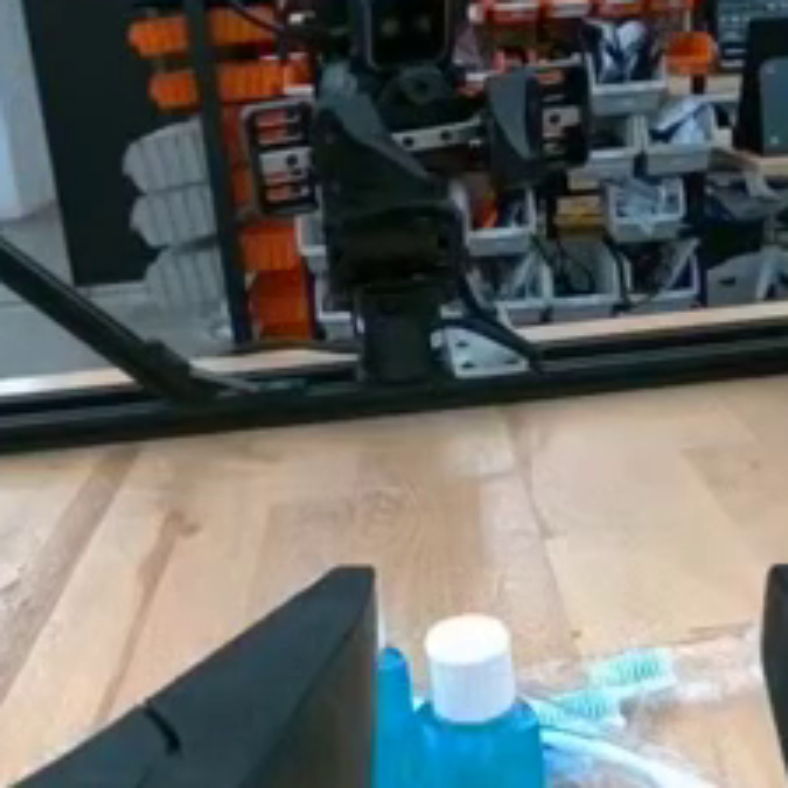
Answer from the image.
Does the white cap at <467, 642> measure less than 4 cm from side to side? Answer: yes
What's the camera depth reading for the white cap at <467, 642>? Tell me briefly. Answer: From the viewpoint of this photo, the white cap at <467, 642> is 30.1 cm away.
